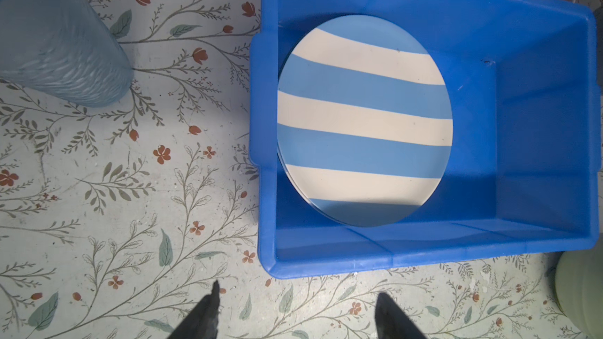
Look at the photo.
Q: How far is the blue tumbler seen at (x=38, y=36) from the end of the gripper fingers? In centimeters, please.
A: 18.0
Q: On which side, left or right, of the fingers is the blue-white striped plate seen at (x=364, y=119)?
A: right
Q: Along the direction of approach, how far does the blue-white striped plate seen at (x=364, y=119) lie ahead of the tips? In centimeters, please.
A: 18.2
